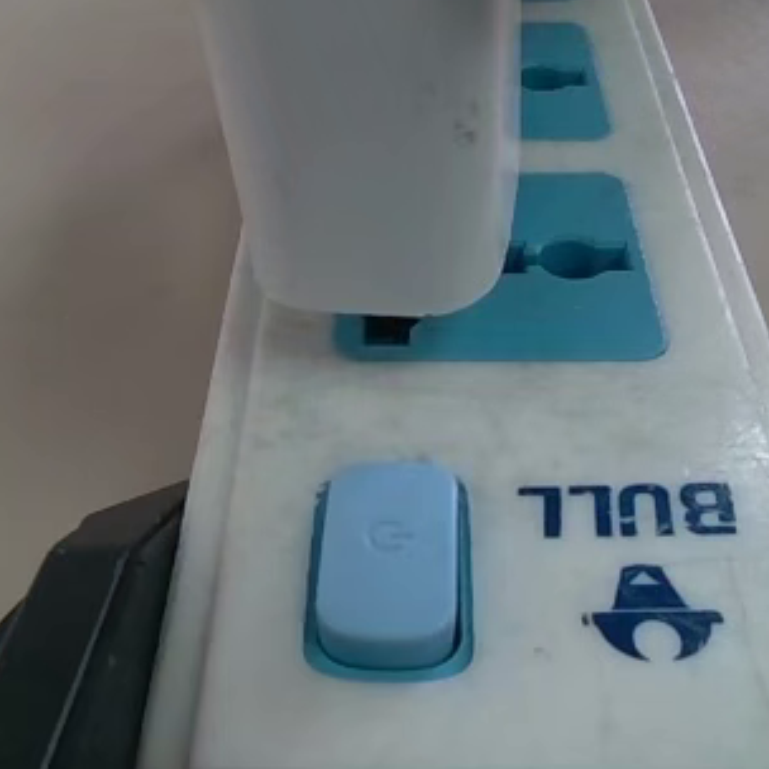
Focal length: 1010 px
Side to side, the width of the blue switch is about 0.5 inches.
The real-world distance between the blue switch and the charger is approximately 1.5 inches.
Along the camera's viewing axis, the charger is 2.9 inches out.
